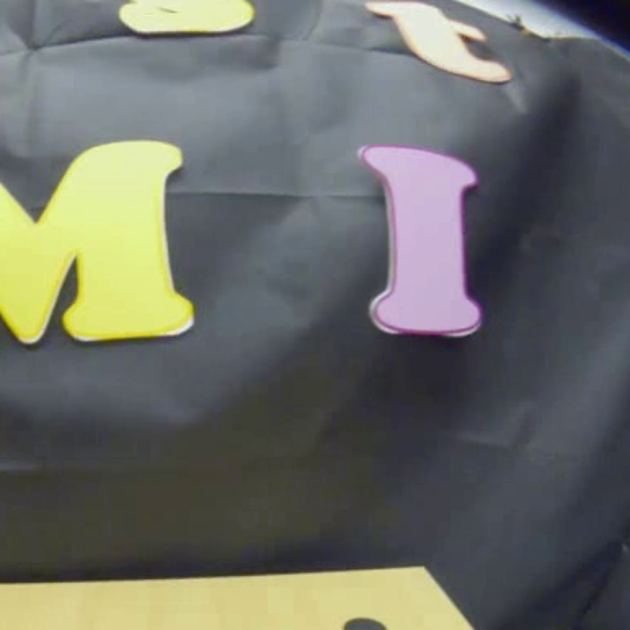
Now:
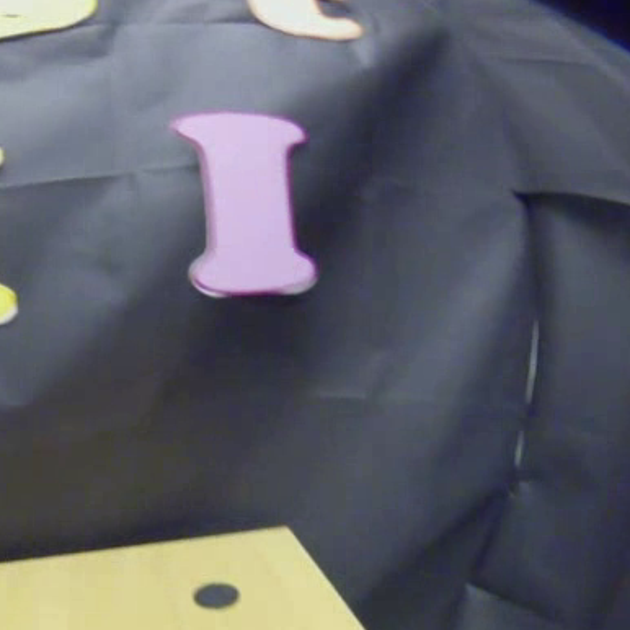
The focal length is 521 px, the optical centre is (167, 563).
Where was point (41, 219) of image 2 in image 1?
[221, 231]
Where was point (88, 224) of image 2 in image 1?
[270, 243]
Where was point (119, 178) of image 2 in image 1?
[302, 200]
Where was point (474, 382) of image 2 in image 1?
[604, 437]
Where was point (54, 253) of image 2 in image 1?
[233, 268]
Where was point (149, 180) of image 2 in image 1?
[331, 206]
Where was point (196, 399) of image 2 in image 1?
[360, 432]
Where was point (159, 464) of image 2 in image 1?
[315, 493]
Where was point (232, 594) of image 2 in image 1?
out of view
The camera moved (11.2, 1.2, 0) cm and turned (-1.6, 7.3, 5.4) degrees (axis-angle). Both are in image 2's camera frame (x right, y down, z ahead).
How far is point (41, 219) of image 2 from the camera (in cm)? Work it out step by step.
Same point in image 1: (221, 231)
Lens distortion: too large to triangulate
Depth ≈ 48.4 cm
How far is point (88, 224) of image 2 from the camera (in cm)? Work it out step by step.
Same point in image 1: (270, 243)
Lens distortion: too large to triangulate
Depth ≈ 49.5 cm
